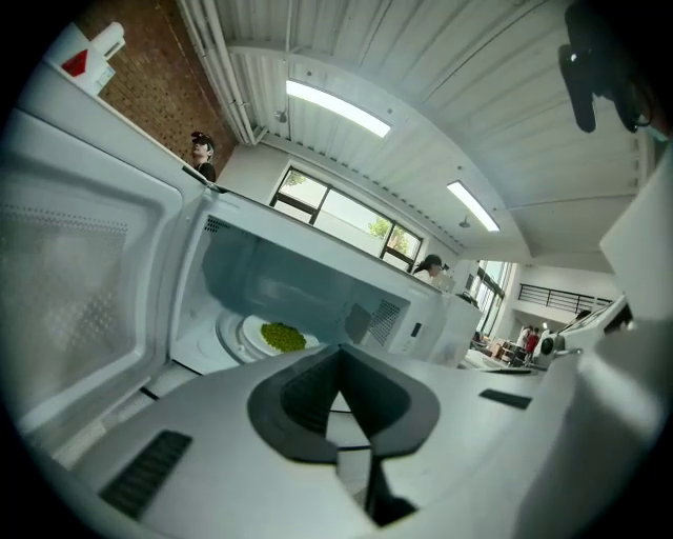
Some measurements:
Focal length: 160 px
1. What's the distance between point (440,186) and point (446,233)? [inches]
It comes to 63.7 inches.
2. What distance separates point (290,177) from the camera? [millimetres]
It's roughly 2607 millimetres from the lens.
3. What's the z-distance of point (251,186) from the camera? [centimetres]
Depth: 234.3 centimetres.
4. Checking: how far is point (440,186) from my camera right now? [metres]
2.010 metres.
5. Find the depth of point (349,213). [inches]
The depth is 115.6 inches.
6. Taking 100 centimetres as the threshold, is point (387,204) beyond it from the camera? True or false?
true
